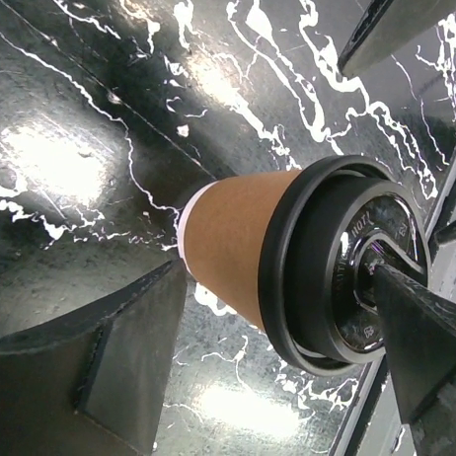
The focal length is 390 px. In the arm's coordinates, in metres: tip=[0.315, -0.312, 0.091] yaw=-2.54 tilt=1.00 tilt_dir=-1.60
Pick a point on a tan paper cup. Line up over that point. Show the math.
Tan paper cup: at (224, 219)
Where the gripper would land: (281, 272)
Offset right in the picture: about -0.008 m
Offset up in the picture: about 0.019 m
Picture right, in the arm's axes = (cos(yaw), sin(yaw)) = (cos(-2.54), sin(-2.54)) = (-0.824, -0.566)
Picture up, in the arm's axes = (-sin(yaw), cos(yaw)) = (0.566, -0.824)
Move = offset right * picture right + offset up * picture up = -0.008 * (-0.824, -0.566) + 0.019 * (0.566, -0.824) = (0.017, -0.011) m
Target = tip + move = (0.315, -0.312) + (0.017, -0.011) = (0.332, -0.323) m
Distance to move = sqrt(0.017^2 + (-0.011)^2) = 0.02025 m
Lined up to begin with (within 0.02 m)? 0.02025 >= 0.02, so no
